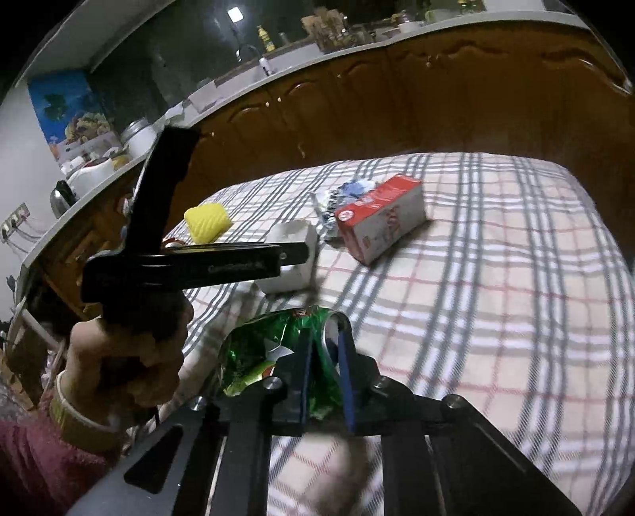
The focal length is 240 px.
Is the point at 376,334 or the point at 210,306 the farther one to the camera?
the point at 210,306

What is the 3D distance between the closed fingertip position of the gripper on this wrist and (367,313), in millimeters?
62

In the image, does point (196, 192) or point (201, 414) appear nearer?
point (201, 414)

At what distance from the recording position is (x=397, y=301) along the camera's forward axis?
17.8 cm

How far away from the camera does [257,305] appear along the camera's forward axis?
9.23 inches

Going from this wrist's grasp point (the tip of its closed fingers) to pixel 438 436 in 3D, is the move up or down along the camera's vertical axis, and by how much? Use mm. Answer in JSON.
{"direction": "down", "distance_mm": 17}

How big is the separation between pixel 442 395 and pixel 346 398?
81 mm

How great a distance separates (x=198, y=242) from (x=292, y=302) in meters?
0.256

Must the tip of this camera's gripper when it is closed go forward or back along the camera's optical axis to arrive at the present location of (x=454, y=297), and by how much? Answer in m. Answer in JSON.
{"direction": "forward", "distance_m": 0.030}

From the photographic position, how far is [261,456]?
4.9 centimetres

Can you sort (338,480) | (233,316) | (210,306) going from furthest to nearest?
(210,306)
(233,316)
(338,480)

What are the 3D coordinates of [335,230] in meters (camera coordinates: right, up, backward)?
(0.013, 0.042, -0.239)

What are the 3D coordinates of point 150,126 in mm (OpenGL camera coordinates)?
(-1177, 1005, -1130)

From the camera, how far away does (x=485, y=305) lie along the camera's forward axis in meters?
0.143

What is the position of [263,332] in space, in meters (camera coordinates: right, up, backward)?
(-0.035, -0.035, -0.140)

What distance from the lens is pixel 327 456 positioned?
117 millimetres

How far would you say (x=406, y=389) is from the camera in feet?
0.246

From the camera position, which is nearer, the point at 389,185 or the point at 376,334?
the point at 376,334

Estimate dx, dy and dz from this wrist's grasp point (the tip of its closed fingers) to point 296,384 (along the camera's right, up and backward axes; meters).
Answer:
(-0.010, -0.003, 0.049)

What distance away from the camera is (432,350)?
142 millimetres

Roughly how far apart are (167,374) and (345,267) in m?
0.174

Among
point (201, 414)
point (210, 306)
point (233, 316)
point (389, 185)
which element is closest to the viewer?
point (201, 414)

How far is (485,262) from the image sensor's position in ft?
0.540

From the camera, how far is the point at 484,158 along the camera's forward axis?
254mm

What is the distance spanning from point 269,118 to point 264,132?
86mm

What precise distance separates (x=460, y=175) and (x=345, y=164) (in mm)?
194

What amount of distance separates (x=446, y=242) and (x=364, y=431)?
18.1cm
